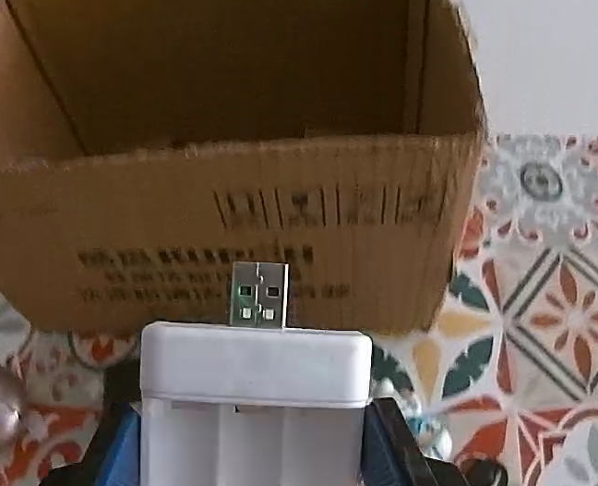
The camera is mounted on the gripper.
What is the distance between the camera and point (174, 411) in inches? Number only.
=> 4.0
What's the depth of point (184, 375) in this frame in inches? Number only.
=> 4.0
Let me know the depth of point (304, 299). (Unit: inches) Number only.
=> 10.5
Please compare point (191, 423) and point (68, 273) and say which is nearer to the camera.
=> point (191, 423)
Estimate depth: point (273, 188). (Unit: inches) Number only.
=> 7.6
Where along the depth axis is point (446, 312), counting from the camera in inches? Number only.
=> 12.1
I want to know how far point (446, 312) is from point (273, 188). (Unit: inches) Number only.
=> 6.1
